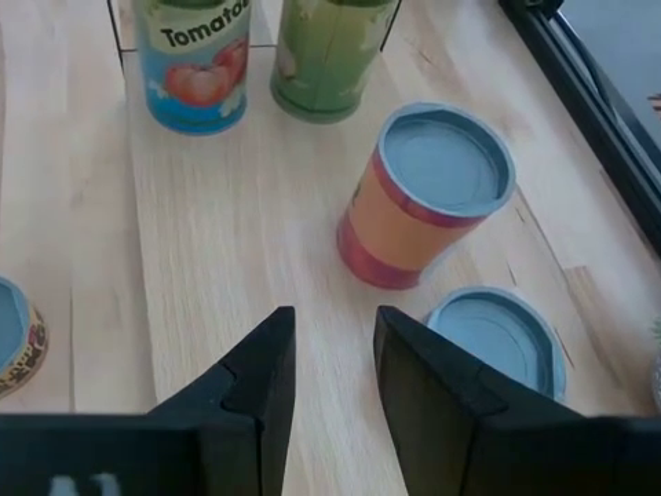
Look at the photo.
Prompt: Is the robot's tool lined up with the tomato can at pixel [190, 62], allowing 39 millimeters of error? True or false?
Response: False.

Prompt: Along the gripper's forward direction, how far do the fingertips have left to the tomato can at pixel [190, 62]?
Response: The tomato can at pixel [190, 62]: 16.5 centimeters.

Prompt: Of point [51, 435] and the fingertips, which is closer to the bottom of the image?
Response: Point [51, 435] is nearer the bottom of the image than the fingertips.

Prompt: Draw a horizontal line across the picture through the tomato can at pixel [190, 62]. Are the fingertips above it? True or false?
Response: False.

